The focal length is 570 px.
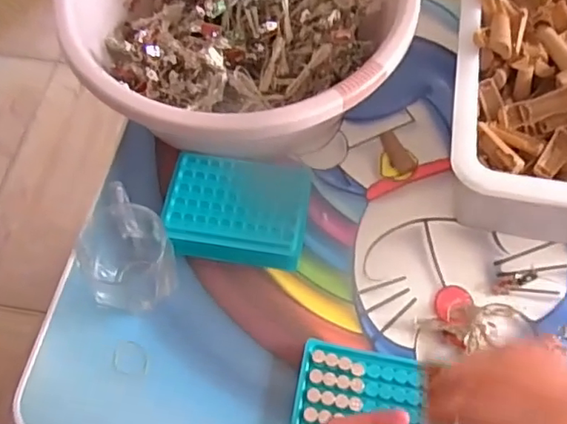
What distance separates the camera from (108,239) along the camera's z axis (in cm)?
51.1

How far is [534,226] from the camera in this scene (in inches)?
21.92

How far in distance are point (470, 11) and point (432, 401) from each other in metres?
0.362

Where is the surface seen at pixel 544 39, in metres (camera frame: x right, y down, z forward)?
(0.228, -0.151, 0.514)

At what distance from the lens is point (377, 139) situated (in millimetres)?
609

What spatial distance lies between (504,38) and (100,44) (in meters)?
0.380

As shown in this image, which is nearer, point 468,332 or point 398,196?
point 468,332

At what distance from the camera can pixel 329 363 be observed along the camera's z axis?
0.484 m

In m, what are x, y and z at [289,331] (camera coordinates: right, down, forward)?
(0.005, 0.109, 0.515)

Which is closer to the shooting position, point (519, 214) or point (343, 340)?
point (343, 340)

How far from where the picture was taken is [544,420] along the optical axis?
0.276 meters

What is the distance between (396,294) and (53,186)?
0.891 metres

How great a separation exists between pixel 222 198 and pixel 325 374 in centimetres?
18.2

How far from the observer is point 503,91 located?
0.520 m

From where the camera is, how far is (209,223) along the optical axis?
0.517 metres

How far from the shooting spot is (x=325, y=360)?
0.485 m

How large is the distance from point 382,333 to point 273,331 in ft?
0.319

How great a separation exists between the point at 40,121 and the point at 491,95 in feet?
3.269

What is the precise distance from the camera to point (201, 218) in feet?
1.699

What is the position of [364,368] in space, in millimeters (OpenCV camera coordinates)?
(68, 133, 487)
